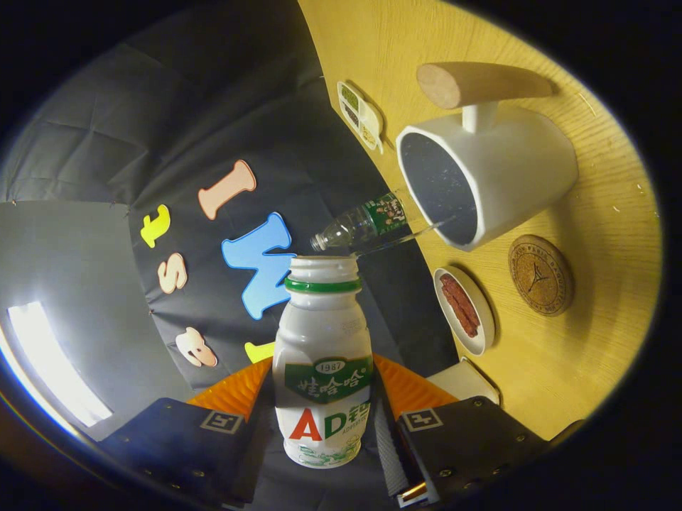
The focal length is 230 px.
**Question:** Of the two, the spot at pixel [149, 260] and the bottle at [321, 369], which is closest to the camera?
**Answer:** bottle at [321, 369]

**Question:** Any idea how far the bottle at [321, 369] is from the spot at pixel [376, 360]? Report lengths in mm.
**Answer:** 44

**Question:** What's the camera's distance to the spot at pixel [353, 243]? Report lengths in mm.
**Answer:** 376

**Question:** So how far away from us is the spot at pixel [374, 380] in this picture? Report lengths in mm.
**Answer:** 108

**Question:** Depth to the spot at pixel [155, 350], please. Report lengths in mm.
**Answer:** 969

